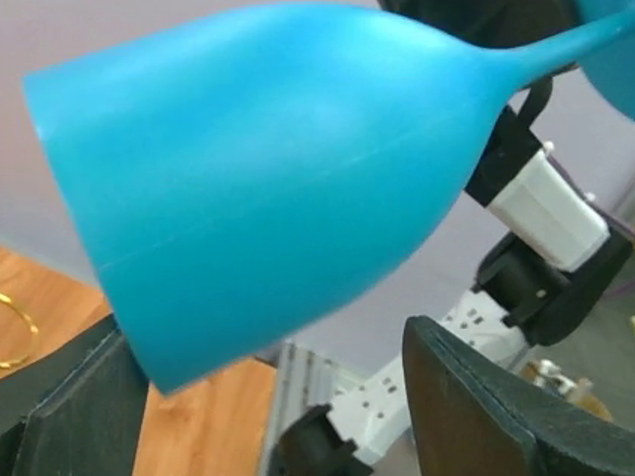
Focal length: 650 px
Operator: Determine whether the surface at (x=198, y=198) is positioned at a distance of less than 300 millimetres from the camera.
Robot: Yes
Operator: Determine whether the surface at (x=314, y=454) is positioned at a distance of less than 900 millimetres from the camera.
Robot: Yes
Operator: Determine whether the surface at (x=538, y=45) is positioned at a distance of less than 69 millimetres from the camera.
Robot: No
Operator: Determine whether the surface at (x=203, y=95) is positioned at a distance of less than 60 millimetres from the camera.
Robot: No
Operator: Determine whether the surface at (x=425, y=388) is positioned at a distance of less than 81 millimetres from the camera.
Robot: No
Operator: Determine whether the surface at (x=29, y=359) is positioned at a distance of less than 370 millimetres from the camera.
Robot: No
